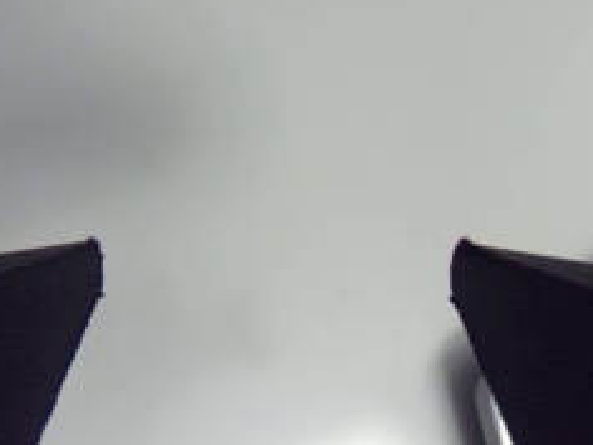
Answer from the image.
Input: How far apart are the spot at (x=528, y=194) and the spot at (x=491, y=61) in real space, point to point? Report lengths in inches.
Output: 2.9
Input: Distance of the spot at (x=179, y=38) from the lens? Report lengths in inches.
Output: 9.4
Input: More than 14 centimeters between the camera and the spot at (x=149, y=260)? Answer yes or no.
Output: Yes.
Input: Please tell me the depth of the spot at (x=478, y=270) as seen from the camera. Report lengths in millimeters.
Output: 95
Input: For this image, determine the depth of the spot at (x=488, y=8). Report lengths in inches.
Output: 11.2
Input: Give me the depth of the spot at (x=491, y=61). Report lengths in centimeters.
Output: 28.0
